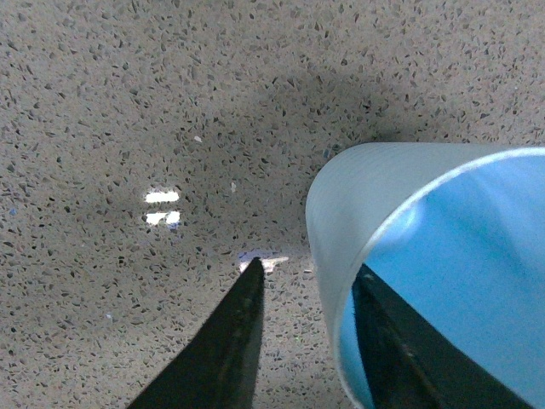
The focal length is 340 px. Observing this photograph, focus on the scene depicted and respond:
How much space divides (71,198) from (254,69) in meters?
0.091

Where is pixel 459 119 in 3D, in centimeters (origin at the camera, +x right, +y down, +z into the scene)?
(8.7, -4.2, 15.6)

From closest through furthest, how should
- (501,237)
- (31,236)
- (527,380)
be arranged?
(527,380) → (501,237) → (31,236)

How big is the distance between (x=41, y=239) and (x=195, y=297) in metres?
0.069

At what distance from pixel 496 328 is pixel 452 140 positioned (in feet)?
0.287

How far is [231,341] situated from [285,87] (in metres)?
0.107

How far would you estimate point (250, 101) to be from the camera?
0.140 metres

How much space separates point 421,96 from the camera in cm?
15.1

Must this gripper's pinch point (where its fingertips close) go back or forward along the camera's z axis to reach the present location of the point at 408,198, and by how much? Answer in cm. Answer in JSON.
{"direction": "back", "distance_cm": 3.4}

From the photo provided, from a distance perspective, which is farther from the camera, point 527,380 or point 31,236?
point 31,236

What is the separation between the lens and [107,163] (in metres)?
0.136

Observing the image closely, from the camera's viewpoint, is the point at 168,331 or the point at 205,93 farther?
the point at 168,331

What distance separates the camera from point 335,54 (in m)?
0.141

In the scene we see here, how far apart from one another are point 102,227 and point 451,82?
0.542 feet

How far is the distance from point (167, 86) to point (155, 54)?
1.2 centimetres

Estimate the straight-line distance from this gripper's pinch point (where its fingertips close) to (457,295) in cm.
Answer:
6.4

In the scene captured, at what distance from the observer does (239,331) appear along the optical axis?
0.070 m

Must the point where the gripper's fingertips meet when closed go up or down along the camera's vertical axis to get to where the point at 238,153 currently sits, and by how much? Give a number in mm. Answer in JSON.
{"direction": "up", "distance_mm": 42}

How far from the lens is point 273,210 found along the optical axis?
15.3cm

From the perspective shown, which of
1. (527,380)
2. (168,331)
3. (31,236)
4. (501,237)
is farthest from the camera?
(168,331)

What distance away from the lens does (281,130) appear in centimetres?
14.5

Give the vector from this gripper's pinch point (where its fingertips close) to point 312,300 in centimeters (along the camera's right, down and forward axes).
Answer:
(1.0, 2.6, 6.6)

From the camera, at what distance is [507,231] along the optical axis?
113 millimetres

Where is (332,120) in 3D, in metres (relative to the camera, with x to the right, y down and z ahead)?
(0.026, -0.039, 0.147)

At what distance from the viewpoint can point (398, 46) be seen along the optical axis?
143 mm

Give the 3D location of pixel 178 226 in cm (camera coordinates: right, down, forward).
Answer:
(-4.1, 0.7, 14.8)
